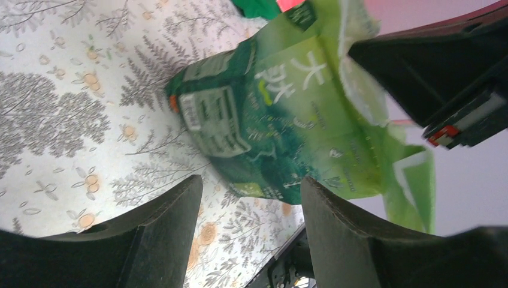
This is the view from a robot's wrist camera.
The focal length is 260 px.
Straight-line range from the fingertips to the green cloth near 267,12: 440 millimeters.
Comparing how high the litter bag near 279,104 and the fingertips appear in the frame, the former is higher.
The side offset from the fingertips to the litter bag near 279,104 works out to 23 millimeters right.
